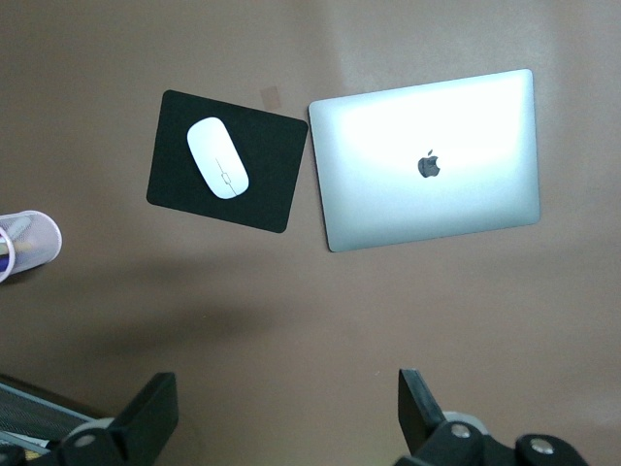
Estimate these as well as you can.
**Question:** Which one is closer to the lens, the point at (503, 95) or the point at (20, 354), in this image?
**Answer:** the point at (503, 95)

**Question:** Which one is closer to the lens, the point at (345, 399) or the point at (128, 449), in this image?
**Answer:** the point at (128, 449)

**Question:** Depth estimate for the point at (504, 184), please. Round it.
**Answer:** 0.52m

**Question:** Checking: how far is the point at (447, 233) from my camera right now? Round it.
**Answer:** 0.54m

**Question:** Depth of the point at (399, 107) from the viewer? Round it.
**Answer:** 0.51m

